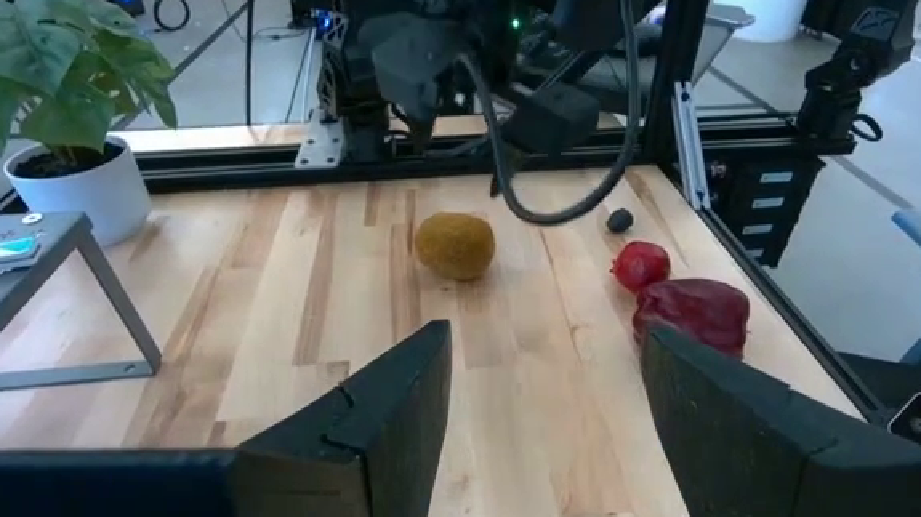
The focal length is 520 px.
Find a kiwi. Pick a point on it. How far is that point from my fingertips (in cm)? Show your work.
Where the fingertips would meet: pixel (549, 343), depth ≈ 11.0 cm
Kiwi: pixel (454, 247), depth ≈ 45.0 cm
Ahead = object depth − fingertip depth = 45.0 − 11.0 = 34.0 cm
Right of the fingertips ≈ -5.1 cm
Down from the fingertips ≈ -2.4 cm
Straight-line distance = √(ahead² + right² + down²) = √(34.0² + (-5.1)² + (-2.4)²) = 34.5 cm
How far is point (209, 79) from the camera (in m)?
3.20
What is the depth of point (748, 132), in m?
0.71
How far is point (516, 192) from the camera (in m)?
0.60
